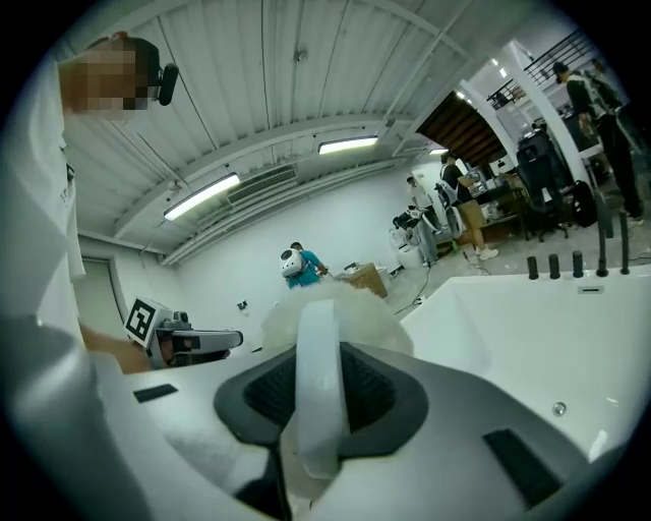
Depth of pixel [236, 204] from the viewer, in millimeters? 2299
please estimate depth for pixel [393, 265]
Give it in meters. 3.428
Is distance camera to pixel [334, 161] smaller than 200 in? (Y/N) Y
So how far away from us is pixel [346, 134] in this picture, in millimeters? 2206
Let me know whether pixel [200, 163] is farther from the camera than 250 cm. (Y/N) N
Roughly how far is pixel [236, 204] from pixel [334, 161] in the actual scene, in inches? 83.3
